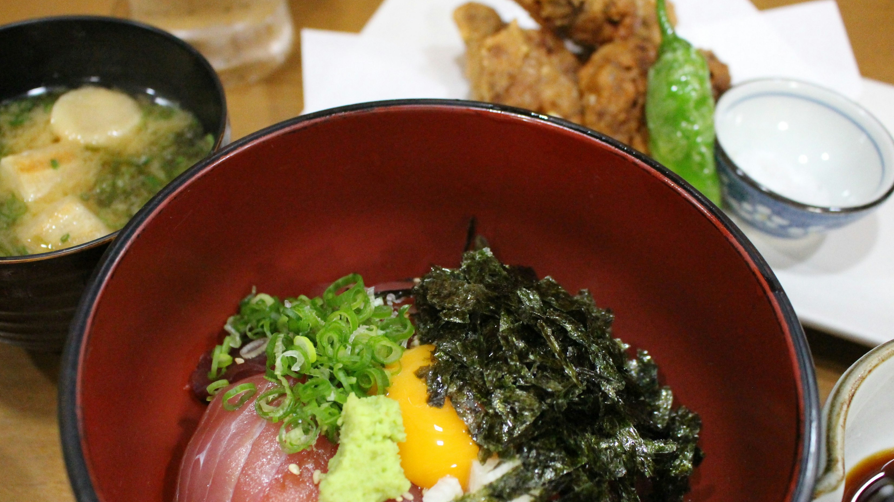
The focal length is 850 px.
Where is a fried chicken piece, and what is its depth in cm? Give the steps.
Location: (628, 89)
Edge pixels: (583, 102), (723, 62)
Size in the image = √((723 − 583)² + (102 − 62)²) = 146 px
True size ≈ 5.6 cm
Distance = focal length × true size / size in the image = 850 × 5.6 / 146 = 32.6 cm
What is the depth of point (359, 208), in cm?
23.2
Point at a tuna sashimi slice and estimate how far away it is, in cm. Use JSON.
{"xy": [220, 487], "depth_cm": 18.8}
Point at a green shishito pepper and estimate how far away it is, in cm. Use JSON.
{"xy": [682, 108], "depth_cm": 30.5}
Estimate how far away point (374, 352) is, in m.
0.203
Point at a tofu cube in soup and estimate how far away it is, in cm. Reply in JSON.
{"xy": [48, 172], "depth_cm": 25.5}
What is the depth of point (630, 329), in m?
0.227
